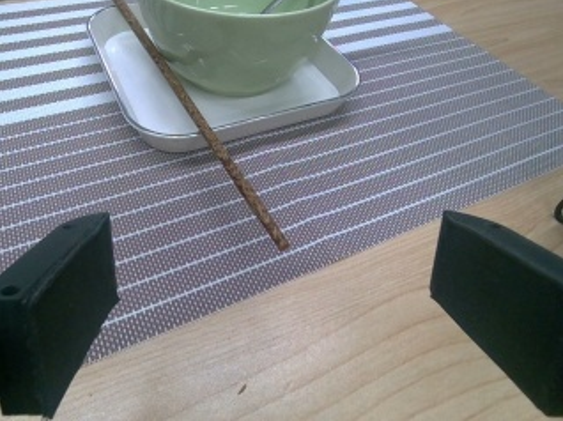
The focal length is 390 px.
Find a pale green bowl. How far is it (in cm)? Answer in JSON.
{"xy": [232, 48], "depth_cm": 19.8}
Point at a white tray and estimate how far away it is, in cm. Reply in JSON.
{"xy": [170, 122], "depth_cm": 22.8}
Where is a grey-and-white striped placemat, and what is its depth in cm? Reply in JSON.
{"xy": [0, 151], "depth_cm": 20.9}
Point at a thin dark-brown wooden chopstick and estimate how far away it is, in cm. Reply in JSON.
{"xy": [220, 151], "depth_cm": 18.6}
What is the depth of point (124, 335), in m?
0.154
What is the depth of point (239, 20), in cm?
18.1
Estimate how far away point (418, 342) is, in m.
0.161
